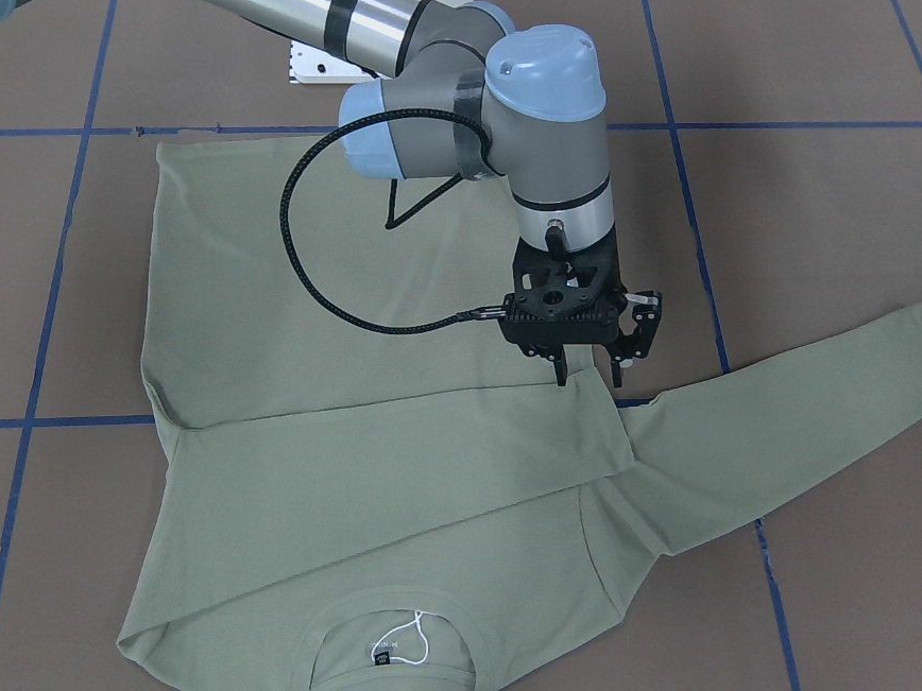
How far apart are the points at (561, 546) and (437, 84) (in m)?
0.50
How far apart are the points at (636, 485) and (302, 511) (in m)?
0.36
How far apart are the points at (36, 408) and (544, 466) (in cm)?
56.7
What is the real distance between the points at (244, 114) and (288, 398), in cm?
42.2
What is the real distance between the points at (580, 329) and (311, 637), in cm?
43.5
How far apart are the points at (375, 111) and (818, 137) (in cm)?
76.5
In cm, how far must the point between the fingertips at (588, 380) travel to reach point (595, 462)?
15.1
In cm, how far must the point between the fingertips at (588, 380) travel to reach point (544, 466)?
15.2
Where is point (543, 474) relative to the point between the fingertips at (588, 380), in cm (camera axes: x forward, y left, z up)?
10.5, 2.9, -11.3
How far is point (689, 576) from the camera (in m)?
0.77
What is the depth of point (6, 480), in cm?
78.5
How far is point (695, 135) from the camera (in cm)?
102.1
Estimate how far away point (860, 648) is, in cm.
75.3
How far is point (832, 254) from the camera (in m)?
0.95
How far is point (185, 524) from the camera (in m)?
0.76
